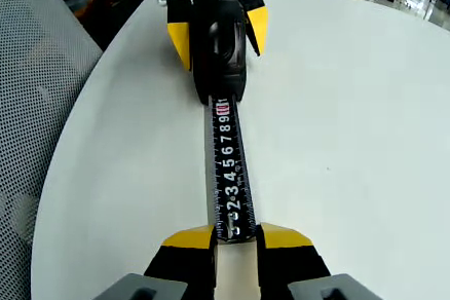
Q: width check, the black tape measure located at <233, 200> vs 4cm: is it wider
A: no
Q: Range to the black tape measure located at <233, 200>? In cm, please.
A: 12.3
